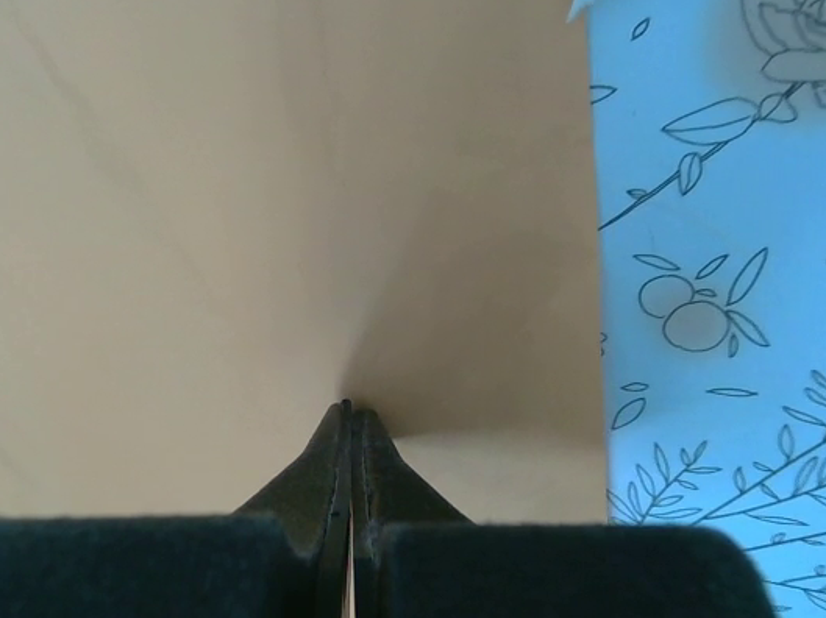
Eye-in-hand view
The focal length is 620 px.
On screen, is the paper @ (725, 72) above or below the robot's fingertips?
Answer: Above
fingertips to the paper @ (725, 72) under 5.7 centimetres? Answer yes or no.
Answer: No
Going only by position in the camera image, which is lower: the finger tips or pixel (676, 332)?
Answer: The finger tips
